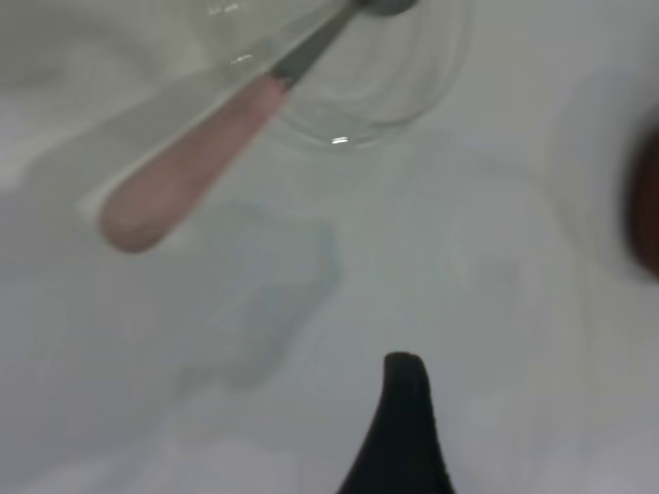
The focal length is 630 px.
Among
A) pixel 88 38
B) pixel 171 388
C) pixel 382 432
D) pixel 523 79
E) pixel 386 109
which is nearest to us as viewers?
pixel 382 432

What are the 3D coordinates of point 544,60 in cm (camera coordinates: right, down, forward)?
(8.6, -8.1, 26.4)

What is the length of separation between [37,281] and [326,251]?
9.1cm

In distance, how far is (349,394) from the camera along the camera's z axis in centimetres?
23.4

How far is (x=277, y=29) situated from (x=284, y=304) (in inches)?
3.45

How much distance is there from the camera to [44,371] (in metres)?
0.173

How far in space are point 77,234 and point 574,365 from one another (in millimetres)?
237

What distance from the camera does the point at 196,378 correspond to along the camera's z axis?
19.8cm

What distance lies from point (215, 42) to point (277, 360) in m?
0.103

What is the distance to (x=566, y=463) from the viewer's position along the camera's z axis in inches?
12.46

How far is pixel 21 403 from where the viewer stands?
0.561 feet

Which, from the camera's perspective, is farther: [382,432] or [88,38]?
[88,38]

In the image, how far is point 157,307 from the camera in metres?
0.187

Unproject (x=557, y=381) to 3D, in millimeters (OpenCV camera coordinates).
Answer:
(105, 60, 302)

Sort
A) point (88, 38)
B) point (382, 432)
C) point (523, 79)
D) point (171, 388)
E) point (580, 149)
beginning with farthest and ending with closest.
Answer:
point (580, 149), point (523, 79), point (171, 388), point (88, 38), point (382, 432)

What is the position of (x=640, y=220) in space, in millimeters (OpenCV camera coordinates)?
(142, -16, 298)

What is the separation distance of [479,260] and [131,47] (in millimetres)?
156

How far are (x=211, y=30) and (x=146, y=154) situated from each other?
0.041 meters

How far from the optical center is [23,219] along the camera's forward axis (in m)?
0.164

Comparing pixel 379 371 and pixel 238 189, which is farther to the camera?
pixel 379 371

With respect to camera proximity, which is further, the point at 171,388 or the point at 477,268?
the point at 477,268

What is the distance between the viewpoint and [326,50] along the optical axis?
8.06 inches

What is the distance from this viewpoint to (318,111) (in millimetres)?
207
